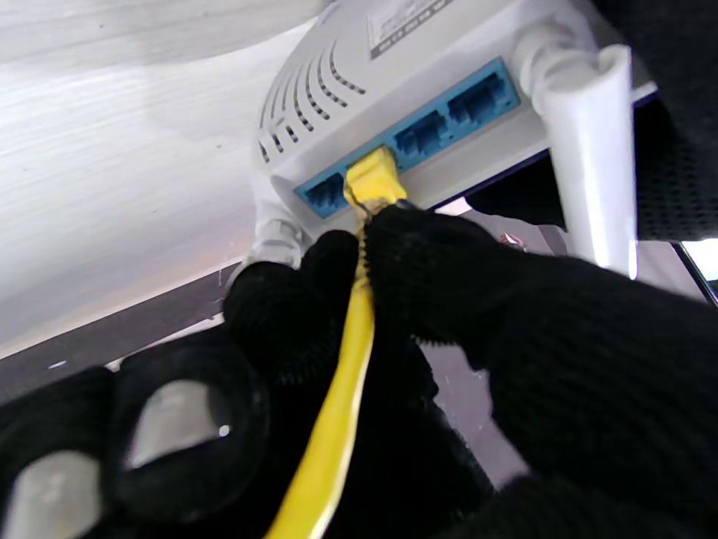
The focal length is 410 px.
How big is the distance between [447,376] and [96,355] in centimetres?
44.2

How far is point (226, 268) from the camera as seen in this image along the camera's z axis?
1.678 ft

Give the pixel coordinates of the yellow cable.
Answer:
[340, 404]

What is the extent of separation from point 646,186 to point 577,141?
44mm

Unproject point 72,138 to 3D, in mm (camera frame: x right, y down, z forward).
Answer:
(-123, -56, 173)

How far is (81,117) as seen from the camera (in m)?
0.164

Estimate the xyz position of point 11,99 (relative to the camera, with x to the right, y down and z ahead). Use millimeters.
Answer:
(-119, -58, 138)

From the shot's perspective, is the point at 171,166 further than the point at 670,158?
Yes

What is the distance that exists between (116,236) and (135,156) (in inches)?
4.08

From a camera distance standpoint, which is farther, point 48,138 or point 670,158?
point 48,138

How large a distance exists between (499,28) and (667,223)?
65 mm

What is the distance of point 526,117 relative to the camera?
8.0cm

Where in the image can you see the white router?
[363, 82]

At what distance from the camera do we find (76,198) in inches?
8.54

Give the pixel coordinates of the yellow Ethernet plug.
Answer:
[373, 179]

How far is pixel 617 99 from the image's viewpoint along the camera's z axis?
0.060 metres

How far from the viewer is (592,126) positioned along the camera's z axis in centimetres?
6.3

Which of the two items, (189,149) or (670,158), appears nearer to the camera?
(670,158)

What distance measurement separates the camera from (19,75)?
131 mm

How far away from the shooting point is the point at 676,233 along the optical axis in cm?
10.3
